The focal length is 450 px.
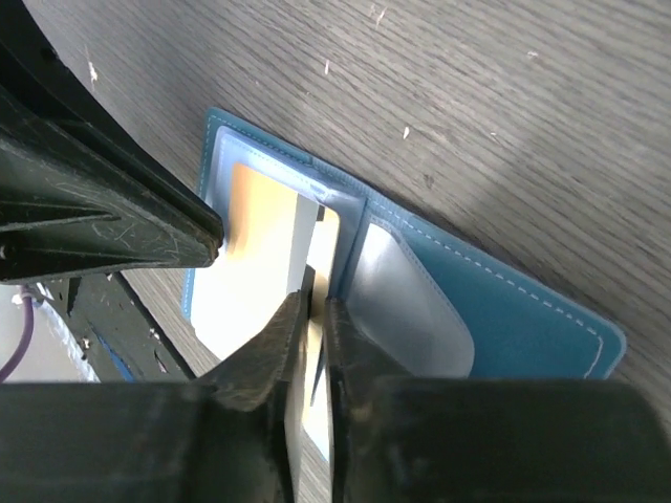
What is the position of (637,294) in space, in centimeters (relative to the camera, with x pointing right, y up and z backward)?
(6.7, -1.0, -10.1)

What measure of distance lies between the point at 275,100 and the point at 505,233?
9.0 cm

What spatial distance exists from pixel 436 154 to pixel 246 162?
7.0cm

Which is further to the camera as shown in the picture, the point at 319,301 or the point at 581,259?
the point at 319,301

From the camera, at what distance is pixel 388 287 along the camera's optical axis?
0.452 ft

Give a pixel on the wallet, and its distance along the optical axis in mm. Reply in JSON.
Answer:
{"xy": [515, 304], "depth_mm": 115}

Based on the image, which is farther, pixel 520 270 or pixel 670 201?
pixel 520 270

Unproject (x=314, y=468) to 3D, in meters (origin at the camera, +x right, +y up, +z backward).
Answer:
(-0.009, -0.092, -0.191)

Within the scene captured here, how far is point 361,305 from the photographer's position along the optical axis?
0.476ft

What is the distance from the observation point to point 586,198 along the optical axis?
0.103m

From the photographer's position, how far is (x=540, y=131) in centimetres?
10.6

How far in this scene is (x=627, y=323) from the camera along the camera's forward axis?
0.103 m

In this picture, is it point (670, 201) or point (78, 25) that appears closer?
point (670, 201)

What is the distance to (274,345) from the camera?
0.318 ft

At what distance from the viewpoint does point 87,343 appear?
0.315 m

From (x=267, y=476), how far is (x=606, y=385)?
0.142ft

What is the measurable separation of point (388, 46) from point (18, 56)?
0.362 ft

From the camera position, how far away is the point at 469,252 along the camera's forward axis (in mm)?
121
